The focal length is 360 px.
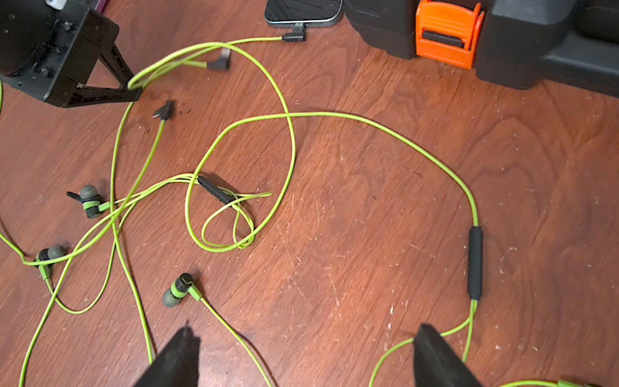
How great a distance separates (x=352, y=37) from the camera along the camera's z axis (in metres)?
0.270

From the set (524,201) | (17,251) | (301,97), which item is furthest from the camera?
(17,251)

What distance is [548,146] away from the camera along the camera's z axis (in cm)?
21.2

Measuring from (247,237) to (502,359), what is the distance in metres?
0.156

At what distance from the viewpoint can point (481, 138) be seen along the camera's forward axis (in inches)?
8.84

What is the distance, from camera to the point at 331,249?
23.7cm

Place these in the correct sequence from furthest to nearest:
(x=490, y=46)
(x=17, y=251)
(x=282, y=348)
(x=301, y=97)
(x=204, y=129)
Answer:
(x=17, y=251)
(x=204, y=129)
(x=301, y=97)
(x=282, y=348)
(x=490, y=46)

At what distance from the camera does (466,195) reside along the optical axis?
220 mm

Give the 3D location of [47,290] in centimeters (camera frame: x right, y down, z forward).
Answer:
(-20.6, 6.9, 29.6)

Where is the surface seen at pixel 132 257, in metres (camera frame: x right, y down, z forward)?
(-0.133, 0.043, 0.279)

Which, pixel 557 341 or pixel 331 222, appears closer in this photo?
pixel 557 341

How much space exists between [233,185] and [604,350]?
0.227 meters

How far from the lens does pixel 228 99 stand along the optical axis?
291 mm

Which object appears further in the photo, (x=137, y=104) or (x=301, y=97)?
(x=137, y=104)

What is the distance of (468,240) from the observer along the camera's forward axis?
0.702 feet

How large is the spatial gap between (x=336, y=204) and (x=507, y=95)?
0.127m

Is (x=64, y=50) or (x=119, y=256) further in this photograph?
(x=119, y=256)

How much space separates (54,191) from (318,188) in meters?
0.243

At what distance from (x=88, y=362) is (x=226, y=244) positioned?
12.3 centimetres

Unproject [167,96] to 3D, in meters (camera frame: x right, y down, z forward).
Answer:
(-0.125, -0.080, 0.311)

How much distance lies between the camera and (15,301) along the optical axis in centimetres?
30.4

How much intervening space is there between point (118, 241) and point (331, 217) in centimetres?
16.9

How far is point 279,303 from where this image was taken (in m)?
0.238
